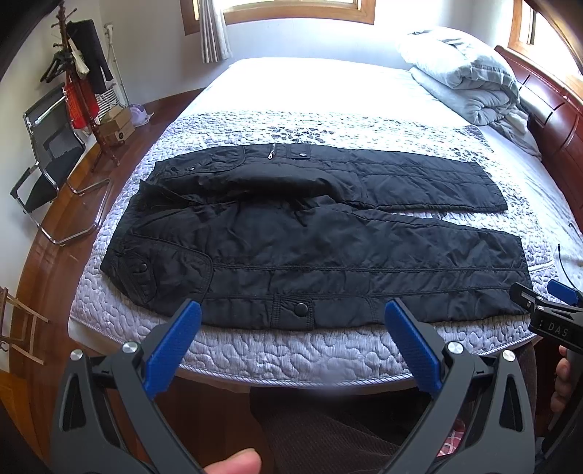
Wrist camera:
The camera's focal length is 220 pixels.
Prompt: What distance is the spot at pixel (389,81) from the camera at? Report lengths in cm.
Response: The camera is 94.8 cm from the spot at pixel (389,81).

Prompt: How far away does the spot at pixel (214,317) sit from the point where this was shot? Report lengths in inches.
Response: Roughly 10.8 in.

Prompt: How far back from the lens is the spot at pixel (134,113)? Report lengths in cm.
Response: It's about 167.1 cm away.

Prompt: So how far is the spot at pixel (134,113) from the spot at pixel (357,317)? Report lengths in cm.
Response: I get 271.4 cm.

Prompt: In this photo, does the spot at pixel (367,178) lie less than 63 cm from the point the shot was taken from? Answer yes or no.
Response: yes

